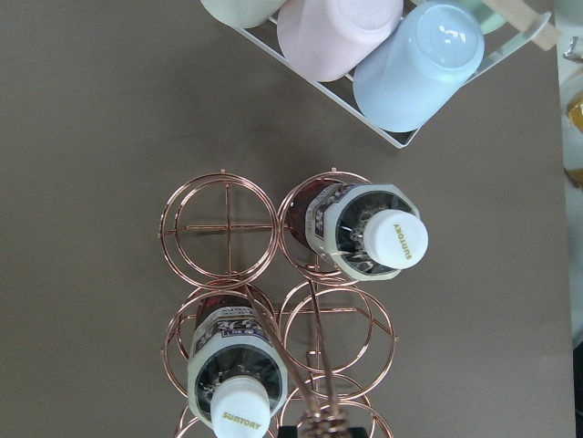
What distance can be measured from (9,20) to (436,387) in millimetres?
574

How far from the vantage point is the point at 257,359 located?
272 mm

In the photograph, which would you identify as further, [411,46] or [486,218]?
[486,218]

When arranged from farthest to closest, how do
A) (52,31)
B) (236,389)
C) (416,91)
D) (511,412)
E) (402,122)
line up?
1. (511,412)
2. (52,31)
3. (402,122)
4. (416,91)
5. (236,389)

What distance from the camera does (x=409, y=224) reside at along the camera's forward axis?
0.239 m

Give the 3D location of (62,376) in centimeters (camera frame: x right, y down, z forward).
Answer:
(-23.6, 15.9, 43.4)

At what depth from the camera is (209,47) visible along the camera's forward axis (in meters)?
0.424

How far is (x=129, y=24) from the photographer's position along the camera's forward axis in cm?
41.9

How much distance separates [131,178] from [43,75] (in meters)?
0.132

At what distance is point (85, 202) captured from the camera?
0.426 m

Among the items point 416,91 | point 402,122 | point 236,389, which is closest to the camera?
point 236,389

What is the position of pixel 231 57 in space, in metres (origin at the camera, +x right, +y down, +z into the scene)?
(-0.060, -0.164, 0.426)

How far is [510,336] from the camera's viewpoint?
455 mm

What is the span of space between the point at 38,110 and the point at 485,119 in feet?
1.489

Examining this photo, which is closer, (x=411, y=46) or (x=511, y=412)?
(x=411, y=46)

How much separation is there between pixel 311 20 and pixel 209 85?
0.551ft

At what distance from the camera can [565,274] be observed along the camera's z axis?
45.6 cm

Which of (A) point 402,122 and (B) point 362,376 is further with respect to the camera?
(B) point 362,376

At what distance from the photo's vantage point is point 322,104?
432 millimetres

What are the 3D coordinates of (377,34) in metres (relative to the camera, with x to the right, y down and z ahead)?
(0.055, -0.121, 0.274)

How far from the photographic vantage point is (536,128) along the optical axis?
17.55 inches

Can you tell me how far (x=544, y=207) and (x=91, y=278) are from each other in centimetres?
47.8

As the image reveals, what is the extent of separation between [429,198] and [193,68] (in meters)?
0.275
